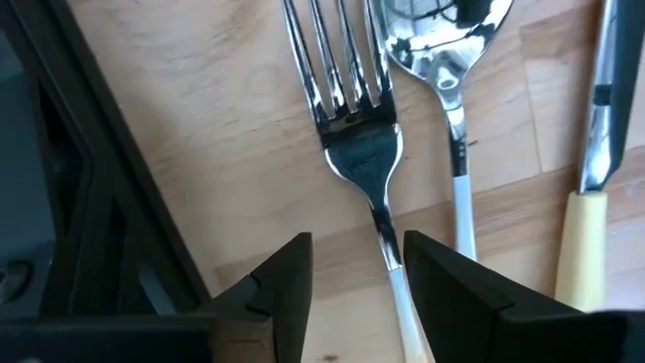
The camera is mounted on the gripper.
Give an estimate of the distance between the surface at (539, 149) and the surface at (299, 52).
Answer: 83 mm
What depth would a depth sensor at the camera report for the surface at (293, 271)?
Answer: 77 mm
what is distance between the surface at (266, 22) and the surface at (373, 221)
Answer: 72 mm
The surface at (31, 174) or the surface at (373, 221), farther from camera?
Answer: The surface at (373, 221)
